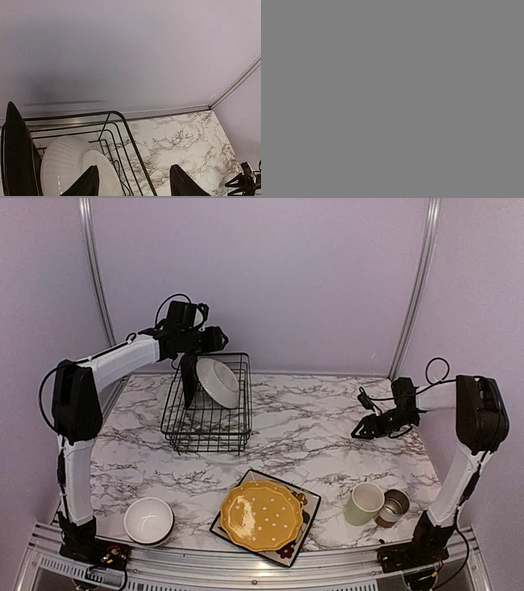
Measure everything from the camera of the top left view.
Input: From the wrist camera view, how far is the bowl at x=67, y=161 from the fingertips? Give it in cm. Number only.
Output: 12.3
